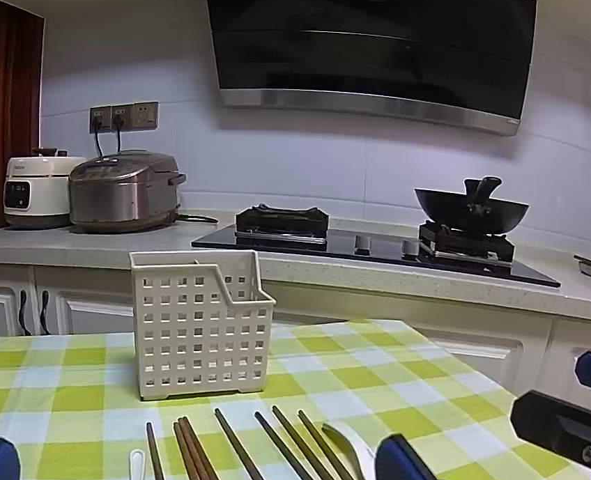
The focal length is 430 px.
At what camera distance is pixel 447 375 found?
1.843ft

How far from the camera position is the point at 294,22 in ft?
3.546

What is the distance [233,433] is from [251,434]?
0.018 meters

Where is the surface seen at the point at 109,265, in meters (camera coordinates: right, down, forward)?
(-0.366, 0.045, 0.797)

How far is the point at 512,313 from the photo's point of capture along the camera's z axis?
76.1 cm

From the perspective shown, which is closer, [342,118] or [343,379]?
[343,379]

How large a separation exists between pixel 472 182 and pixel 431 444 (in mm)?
805

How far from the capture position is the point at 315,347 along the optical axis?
616 millimetres

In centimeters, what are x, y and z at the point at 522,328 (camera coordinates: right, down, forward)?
(46.3, 14.9, 76.5)

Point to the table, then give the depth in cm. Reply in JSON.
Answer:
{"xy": [33, 391], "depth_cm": 39.4}

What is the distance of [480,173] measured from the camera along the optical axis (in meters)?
1.301

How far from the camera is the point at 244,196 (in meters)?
1.374

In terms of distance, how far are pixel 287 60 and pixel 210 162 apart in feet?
1.398

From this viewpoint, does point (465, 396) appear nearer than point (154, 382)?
No

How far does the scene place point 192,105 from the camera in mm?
1347

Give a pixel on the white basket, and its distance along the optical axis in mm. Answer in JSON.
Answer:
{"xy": [199, 328], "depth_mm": 425}

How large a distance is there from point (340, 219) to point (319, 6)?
25.43 inches

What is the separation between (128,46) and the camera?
133.2 cm
